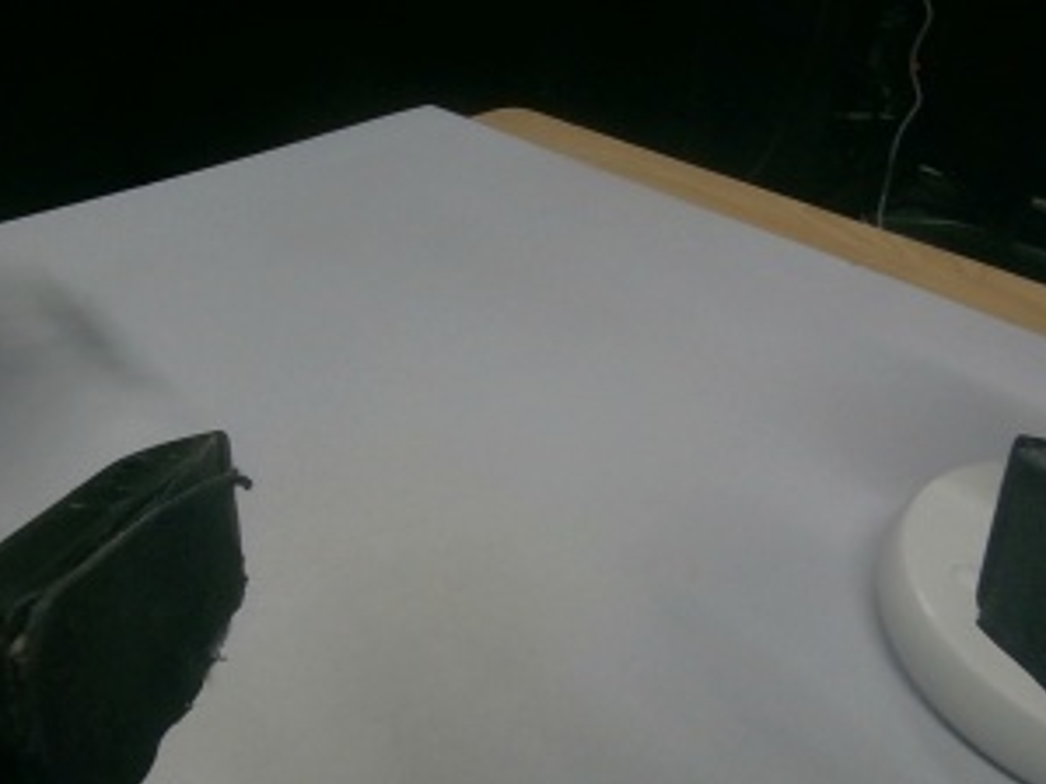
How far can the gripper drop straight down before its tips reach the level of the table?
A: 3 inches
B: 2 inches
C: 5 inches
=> C: 5 inches
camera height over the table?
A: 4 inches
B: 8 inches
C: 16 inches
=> B: 8 inches
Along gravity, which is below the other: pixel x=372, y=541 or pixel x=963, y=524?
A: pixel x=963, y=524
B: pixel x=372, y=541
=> B: pixel x=372, y=541
